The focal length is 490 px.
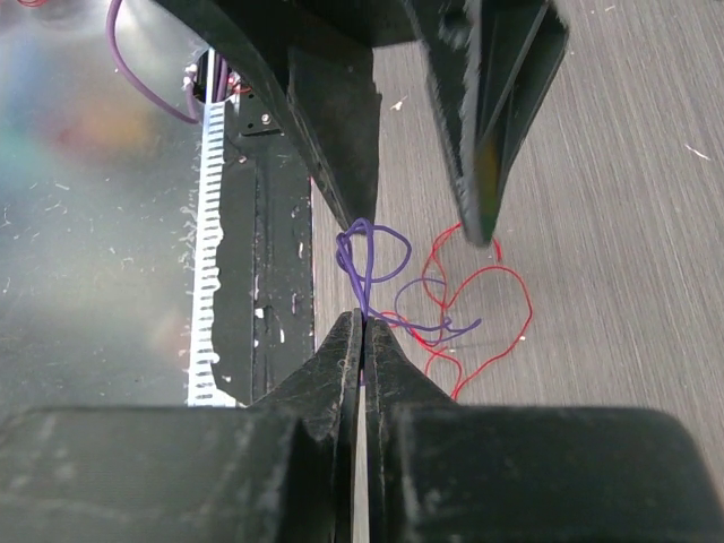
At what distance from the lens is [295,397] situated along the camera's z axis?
86 millimetres

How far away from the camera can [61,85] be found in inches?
25.45

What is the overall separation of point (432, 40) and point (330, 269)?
0.367 meters

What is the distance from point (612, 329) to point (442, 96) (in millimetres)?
351

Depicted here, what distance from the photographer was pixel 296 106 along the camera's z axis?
17.0cm

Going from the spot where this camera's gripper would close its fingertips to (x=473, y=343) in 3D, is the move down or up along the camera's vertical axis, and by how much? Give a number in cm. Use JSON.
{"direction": "down", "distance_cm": 4.7}

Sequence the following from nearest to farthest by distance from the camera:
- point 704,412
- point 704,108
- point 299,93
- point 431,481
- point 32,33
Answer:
point 431,481 < point 299,93 < point 704,412 < point 704,108 < point 32,33

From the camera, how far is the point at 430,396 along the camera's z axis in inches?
3.42

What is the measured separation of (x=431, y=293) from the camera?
0.459 m

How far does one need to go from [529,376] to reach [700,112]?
11.95 inches

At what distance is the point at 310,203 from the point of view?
0.518 meters

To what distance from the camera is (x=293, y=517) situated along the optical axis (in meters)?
0.044

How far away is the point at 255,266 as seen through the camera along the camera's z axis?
506mm

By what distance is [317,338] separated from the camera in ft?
1.539

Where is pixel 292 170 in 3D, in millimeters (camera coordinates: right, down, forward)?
(-75, -110, 533)

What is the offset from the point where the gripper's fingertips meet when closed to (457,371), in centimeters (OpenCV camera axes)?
(8.5, 7.2, 28.3)

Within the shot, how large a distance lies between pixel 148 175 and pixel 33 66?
11.05 inches

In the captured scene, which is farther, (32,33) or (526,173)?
(32,33)

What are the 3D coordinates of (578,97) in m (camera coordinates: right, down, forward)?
(0.219, -0.175, 0.487)

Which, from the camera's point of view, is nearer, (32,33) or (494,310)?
(494,310)

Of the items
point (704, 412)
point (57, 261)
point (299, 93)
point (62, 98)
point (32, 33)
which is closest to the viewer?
point (299, 93)

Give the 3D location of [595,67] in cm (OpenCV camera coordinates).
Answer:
(24.0, -20.9, 49.4)

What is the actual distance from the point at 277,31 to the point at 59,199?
21.30 inches

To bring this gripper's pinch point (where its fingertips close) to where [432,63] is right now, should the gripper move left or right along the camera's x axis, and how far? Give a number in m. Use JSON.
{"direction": "right", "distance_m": 0.019}

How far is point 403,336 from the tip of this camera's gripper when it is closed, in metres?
0.309

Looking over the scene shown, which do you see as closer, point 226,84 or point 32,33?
point 226,84

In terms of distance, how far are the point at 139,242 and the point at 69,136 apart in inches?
7.74
